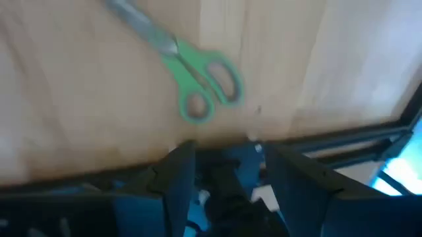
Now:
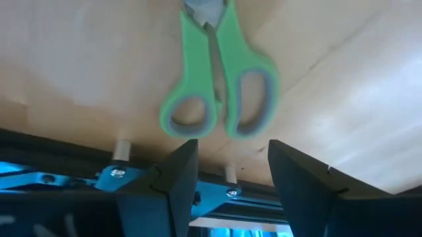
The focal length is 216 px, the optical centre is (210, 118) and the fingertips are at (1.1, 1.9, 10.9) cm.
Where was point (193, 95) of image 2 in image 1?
[192, 93]
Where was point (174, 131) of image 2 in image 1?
[197, 121]
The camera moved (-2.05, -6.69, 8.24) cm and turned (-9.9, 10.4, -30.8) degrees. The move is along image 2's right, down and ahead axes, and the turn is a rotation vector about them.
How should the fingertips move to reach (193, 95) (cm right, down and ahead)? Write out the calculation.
Match in image 1: (192, 93)
Lens distortion: small
Corrected for the turn = (192, 93) rotated by (9.9, -10.4, 30.8) degrees = (179, 38)
Disparity in y = 38 - 95 = -57 px
Pixels from centre = 38 - 118 = -80 px
Depth = (focal length * move down - pixels from centre * move ahead) / disparity = (216 * (-6.69) - (-80) * 8.24) / (-57) = (-1445.04 - (-659.2)) / (-57) = -785.84 / (-57) = 13.8 cm
Right of the camera = (x - centre x) * depth / focal length = (193 - 210) * 13.8 / 216 = -1.1 cm
Down from the camera = (y - centre y) * depth / focal length = (95 - 118) * 13.8 / 216 = -1.5 cm
From the fingertips = (right, down, depth) - fingertips = (-1.1, -1.5, 13.8) - (1.1, 1.9, 10.9) = (-2.2, -3.4, 2.9) cm
Between the fingers? no
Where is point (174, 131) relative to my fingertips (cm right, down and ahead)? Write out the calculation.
Match in image 1: (197, 121)
Lens distortion: small
Corrected for the turn = (197, 121) rotated by (9.9, -10.4, 30.8) degrees = (169, 67)
Disparity in y = 67 - 131 = -64 px
Pixels from centre = 67 - 118 = -51 px
Depth = (focal length * move down - pixels from centre * move ahead) / disparity = (216 * (-6.69) - (-51) * 8.24) / (-64) = (-1445.04 - (-420.24)) / (-64) = -1024.8 / (-64) = 16.0 cm
Right of the camera = (x - centre x) * depth / focal length = (174 - 210) * 16.0 / 216 = -2.7 cm
Down from the camera = (y - centre y) * depth / focal length = (131 - 118) * 16.0 / 216 = 1.0 cm
From the fingertips = (right, down, depth) - fingertips = (-2.7, 1.0, 16.0) - (1.1, 1.9, 10.9) = (-3.8, -0.9, 5.1) cm
Between the fingers? no
